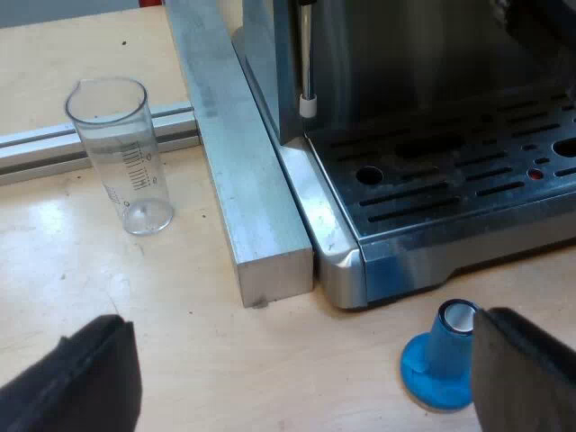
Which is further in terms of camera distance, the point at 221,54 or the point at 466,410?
the point at 221,54

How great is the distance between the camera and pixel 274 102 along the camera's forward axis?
407mm

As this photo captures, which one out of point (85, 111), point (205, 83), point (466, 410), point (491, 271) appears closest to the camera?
point (466, 410)

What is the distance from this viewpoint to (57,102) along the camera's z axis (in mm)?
539

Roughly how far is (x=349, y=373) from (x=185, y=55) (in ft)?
1.063

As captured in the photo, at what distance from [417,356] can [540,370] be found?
25.8 centimetres

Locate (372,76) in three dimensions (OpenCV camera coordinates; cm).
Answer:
(5.5, -11.0, 39.2)

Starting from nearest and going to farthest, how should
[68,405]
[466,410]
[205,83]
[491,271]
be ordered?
[68,405] < [466,410] < [491,271] < [205,83]

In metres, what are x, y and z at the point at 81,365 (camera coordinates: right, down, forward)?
(-0.036, 0.023, 0.093)

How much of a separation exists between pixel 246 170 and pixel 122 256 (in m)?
0.114

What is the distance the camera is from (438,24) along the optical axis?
377 millimetres

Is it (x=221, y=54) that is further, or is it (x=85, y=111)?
(x=221, y=54)

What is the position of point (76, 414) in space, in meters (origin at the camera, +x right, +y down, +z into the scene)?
(-0.036, 0.030, 0.090)

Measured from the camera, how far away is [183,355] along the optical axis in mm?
358

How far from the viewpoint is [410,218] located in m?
0.356

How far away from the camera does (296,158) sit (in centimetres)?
40.3

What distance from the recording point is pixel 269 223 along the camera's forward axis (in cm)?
36.3

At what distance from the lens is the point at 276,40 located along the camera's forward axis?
356mm

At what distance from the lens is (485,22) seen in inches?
15.28

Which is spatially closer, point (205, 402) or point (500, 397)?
point (500, 397)

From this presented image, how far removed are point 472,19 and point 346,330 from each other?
0.762 feet

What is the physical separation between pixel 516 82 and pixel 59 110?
1.356 feet

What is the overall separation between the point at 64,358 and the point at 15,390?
1.1 centimetres
